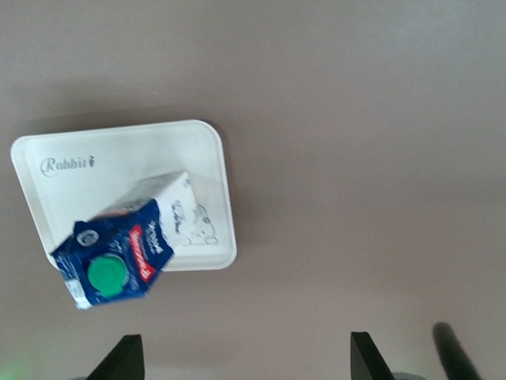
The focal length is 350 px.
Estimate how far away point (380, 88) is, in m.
0.425
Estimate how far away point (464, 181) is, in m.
0.456
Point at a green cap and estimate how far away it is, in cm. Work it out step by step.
Position in the image: (107, 273)
Opposite edges: (99, 256), (117, 294)
Apparent size = √((117 − 99)² + (294 − 256)²) = 42 px
Actual size ≈ 3.8 cm
Distance = focal length × actual size / apparent size = 350 × 3.8 / 42 = 31.7 cm
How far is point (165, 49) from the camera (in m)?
0.433
